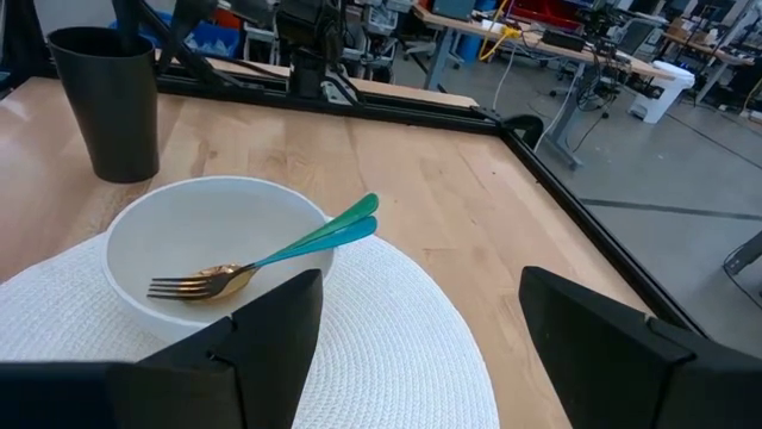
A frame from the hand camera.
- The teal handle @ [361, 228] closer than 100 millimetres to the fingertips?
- No
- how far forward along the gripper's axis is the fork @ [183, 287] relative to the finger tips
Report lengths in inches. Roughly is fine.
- Looks like 6 inches.
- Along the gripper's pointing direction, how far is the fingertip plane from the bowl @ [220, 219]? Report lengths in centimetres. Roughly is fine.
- 20 centimetres.
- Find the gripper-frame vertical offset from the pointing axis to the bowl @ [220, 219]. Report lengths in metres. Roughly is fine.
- For the arm to point straight at the bowl @ [220, 219], its up/down shift in gripper coordinates is 0.06 metres down.
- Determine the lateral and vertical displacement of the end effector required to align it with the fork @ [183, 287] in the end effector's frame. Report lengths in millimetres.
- The sideways and vertical offset from the gripper's axis to the fork @ [183, 287] is 159 millimetres to the left and 95 millimetres down.
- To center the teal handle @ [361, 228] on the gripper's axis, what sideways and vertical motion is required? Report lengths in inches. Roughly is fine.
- The in-plane displacement from the gripper axis to the teal handle @ [361, 228] amounts to 1 inch to the left and 2 inches down.
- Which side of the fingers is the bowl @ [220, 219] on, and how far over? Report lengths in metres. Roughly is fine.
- Roughly 0.15 metres to the left for the bowl @ [220, 219].
